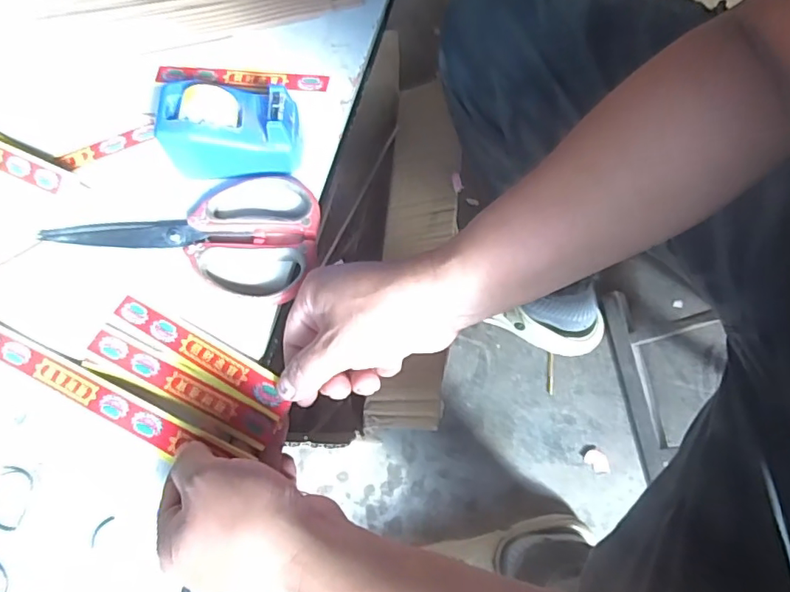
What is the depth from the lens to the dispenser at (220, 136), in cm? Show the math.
Edges: (154, 129), (301, 129)
Real size across the view ≈ 11.2 cm
Size in the image = 301 − 154 = 147 px
Focal length ≈ 540 px
Distance = focal length × real size / size in the image = 540 × 11.2 / 147 = 41.1 cm
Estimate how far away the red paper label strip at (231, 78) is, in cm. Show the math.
Edges: (156, 74), (328, 84)
Real size across the view ≈ 14.7 cm
Size in the image = √((328 − 156)² + (84 − 74)²) = 172 px
Distance = focal length × real size / size in the image = 540 × 14.7 / 172 = 46.2 cm
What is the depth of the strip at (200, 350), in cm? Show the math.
Edges: (119, 303), (289, 406)
Real size across the view ≈ 13.9 cm
Size in the image = √((289 − 119)² + (406 − 303)²) = 199 px
Distance = focal length × real size / size in the image = 540 × 13.9 / 199 = 37.7 cm
